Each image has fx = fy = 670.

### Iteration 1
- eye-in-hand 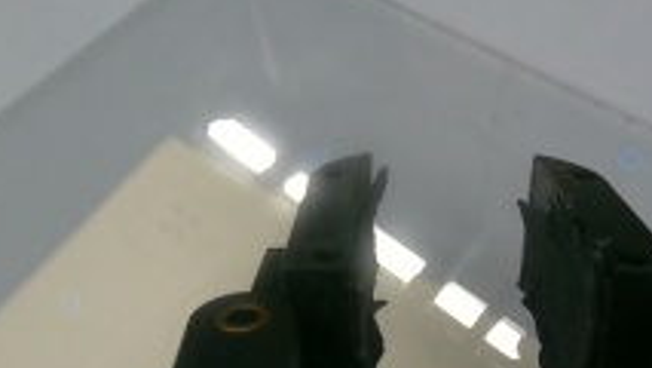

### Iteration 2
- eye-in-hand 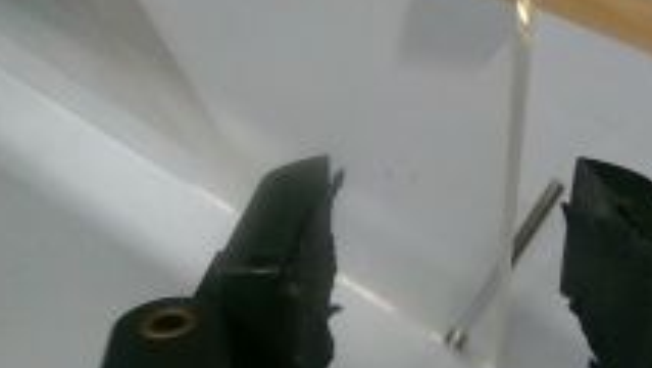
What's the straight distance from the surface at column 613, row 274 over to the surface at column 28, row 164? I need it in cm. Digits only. 27
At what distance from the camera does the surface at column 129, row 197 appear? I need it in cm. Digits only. 28
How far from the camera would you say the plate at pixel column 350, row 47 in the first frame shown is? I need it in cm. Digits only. 23
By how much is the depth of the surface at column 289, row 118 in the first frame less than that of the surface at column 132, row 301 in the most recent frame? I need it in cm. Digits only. 3
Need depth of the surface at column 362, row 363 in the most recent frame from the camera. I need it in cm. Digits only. 23
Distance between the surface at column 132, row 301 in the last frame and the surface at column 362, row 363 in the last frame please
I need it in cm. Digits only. 9
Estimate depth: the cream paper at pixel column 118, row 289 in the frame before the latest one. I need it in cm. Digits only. 19
